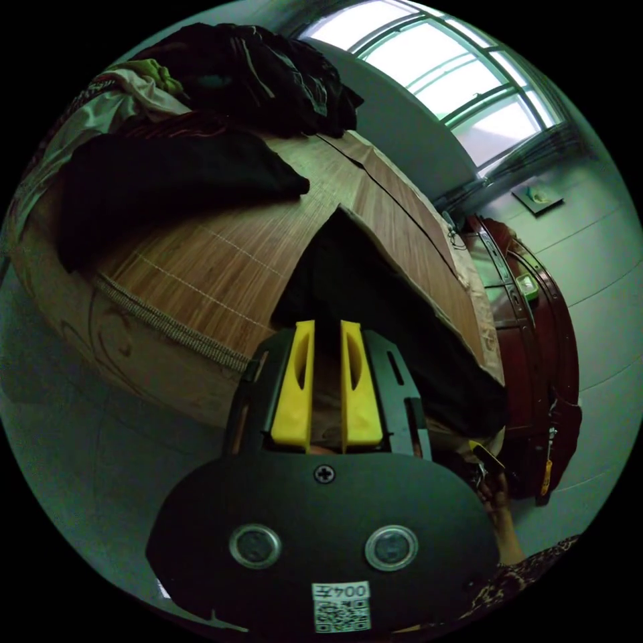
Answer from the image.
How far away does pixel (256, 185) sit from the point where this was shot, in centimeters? 25.2 centimeters
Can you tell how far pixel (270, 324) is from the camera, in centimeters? 22.9 centimeters
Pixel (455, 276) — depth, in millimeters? 1023 millimeters
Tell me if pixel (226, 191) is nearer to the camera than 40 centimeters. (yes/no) yes
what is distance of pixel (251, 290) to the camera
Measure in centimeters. 22.8 centimeters
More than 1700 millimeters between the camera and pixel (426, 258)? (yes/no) no
